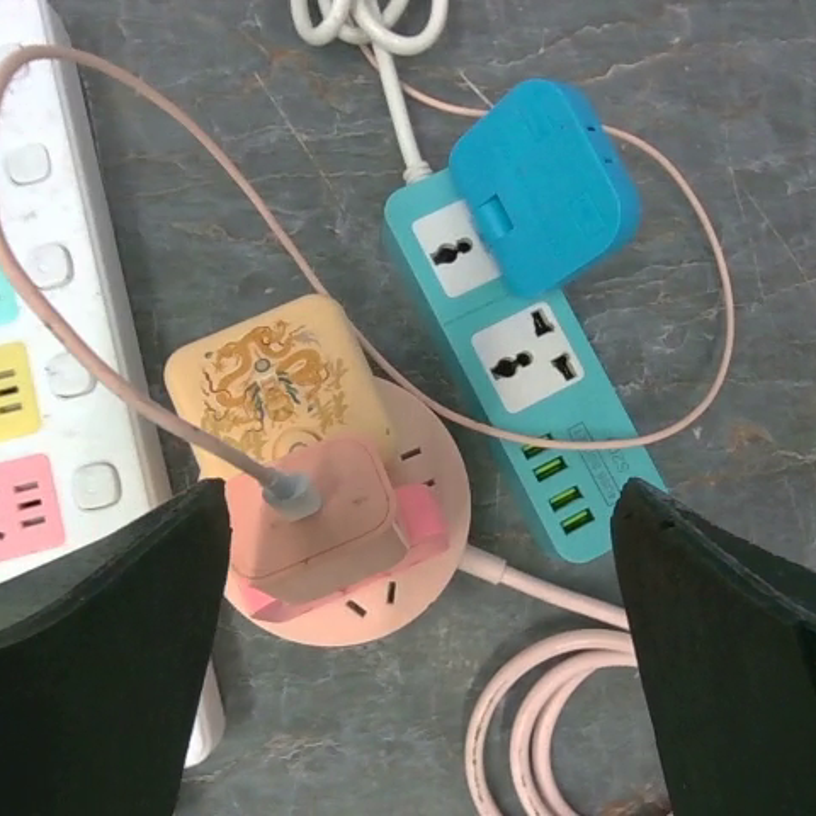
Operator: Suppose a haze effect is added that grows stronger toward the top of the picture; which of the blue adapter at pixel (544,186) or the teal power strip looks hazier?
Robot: the blue adapter
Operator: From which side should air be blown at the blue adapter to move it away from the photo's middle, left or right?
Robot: left
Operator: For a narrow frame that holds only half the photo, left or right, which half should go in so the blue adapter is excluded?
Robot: left
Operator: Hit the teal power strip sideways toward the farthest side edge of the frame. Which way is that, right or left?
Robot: left
